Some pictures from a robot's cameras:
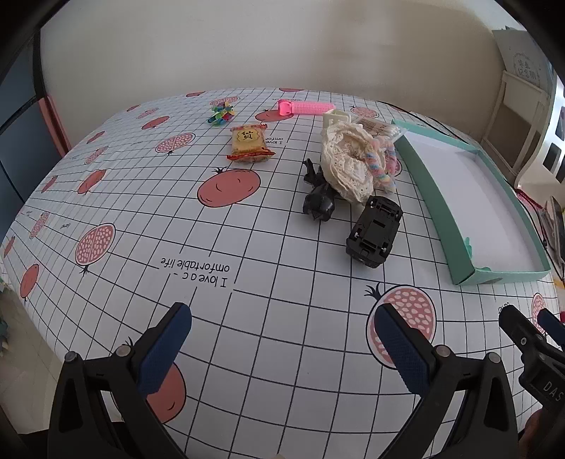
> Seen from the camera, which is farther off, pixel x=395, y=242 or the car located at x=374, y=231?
pixel x=395, y=242
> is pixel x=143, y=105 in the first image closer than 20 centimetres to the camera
No
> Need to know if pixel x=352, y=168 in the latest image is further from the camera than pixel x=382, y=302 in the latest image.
Yes
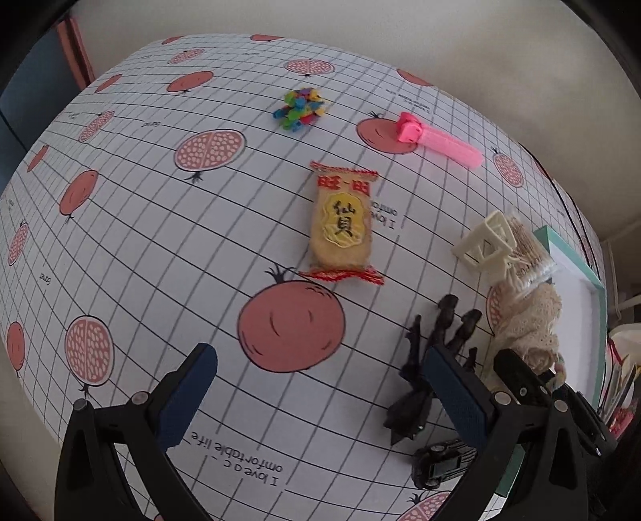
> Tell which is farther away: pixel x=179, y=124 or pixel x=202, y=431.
pixel x=179, y=124
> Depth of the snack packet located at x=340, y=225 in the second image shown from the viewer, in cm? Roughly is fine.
16
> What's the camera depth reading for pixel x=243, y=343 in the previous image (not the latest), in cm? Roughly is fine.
14
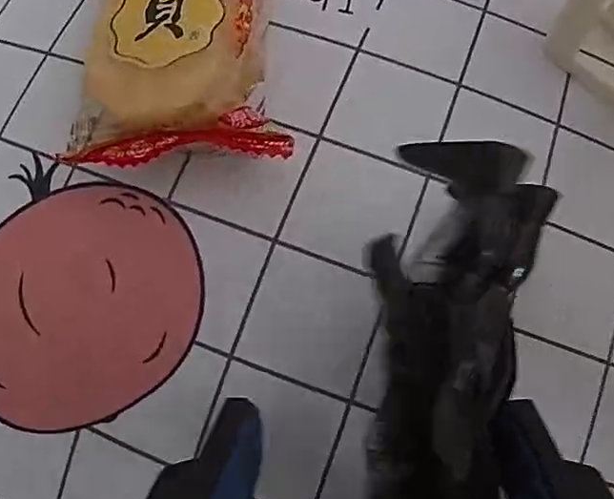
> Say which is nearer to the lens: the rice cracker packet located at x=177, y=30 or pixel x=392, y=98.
rice cracker packet located at x=177, y=30
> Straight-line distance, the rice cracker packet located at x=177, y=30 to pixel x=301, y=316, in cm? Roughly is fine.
7
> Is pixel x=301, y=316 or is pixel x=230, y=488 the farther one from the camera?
pixel x=301, y=316
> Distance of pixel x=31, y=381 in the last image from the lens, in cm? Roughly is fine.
13
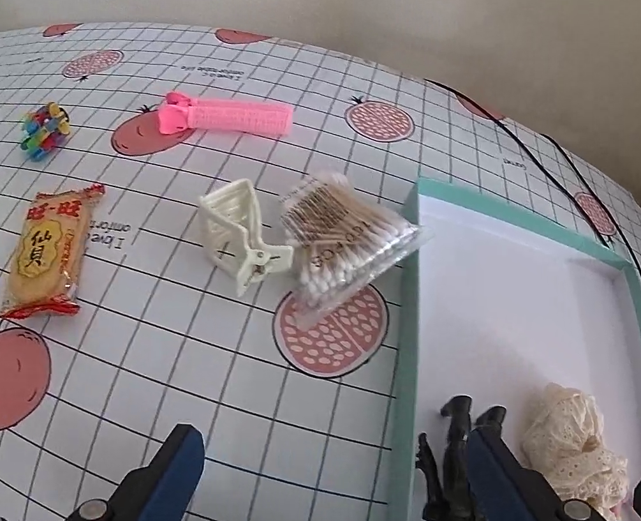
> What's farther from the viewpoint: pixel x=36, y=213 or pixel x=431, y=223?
pixel x=431, y=223
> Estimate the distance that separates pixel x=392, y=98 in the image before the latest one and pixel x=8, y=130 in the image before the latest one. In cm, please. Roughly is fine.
11
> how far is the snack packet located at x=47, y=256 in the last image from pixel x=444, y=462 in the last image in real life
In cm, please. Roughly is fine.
24
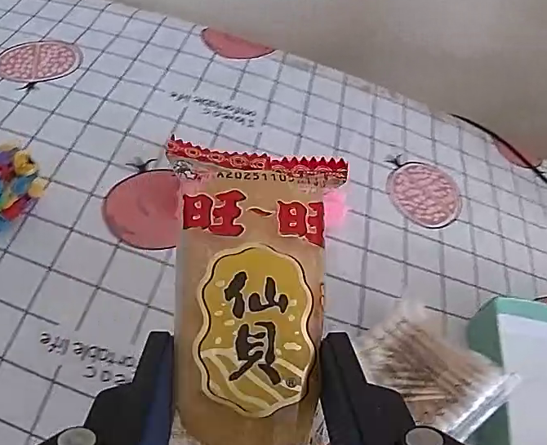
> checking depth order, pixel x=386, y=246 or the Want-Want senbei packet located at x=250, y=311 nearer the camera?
Want-Want senbei packet located at x=250, y=311
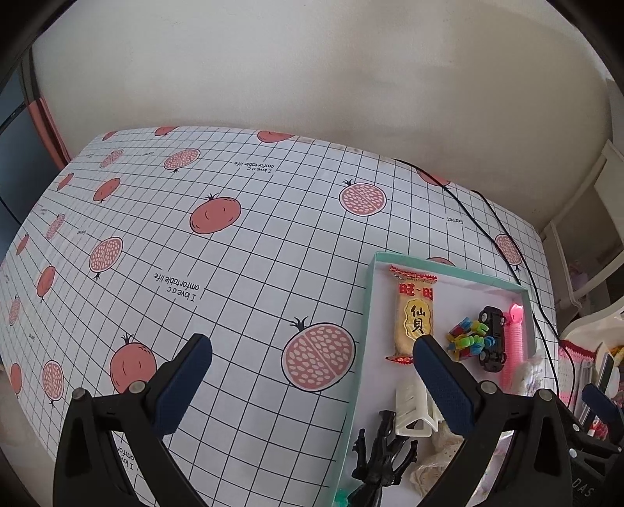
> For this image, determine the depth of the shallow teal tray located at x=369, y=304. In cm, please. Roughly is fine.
21
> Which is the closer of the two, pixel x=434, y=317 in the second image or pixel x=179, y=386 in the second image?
pixel x=179, y=386 in the second image
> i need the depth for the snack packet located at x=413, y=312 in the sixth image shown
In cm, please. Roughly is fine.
21
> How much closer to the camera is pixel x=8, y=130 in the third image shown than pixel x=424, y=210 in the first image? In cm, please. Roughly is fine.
6
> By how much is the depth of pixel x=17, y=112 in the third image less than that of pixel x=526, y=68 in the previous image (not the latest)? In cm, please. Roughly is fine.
33
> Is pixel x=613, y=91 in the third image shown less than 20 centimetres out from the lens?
Yes
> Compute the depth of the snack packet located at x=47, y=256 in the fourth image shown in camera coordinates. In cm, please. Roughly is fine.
19
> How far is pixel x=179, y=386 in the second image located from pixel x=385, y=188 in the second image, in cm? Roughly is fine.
21
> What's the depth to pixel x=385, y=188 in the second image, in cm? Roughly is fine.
20
